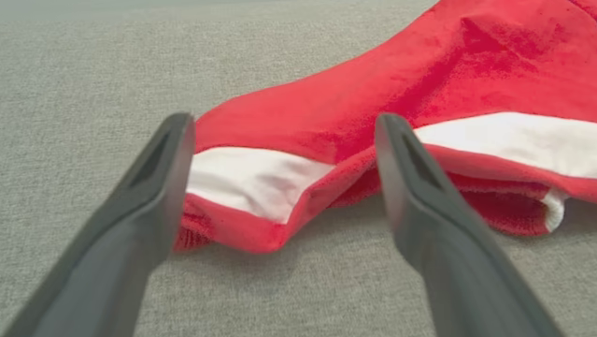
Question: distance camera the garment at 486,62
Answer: roughly 0.253 meters

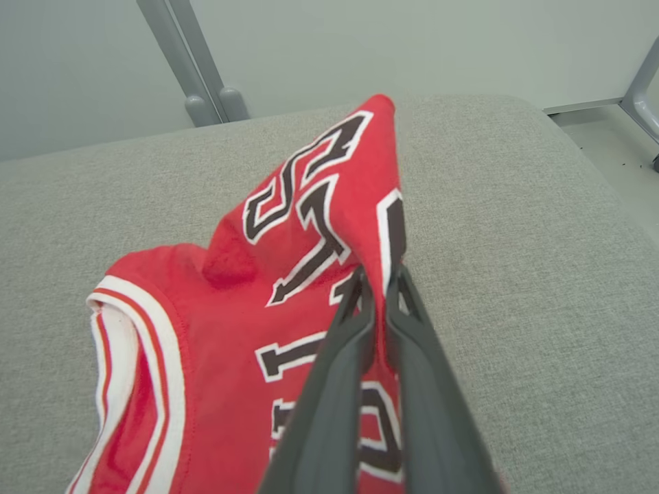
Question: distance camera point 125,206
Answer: roughly 0.301 meters

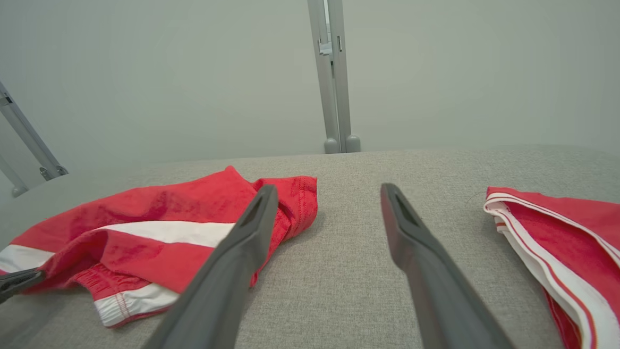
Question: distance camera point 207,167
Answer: roughly 0.437 meters

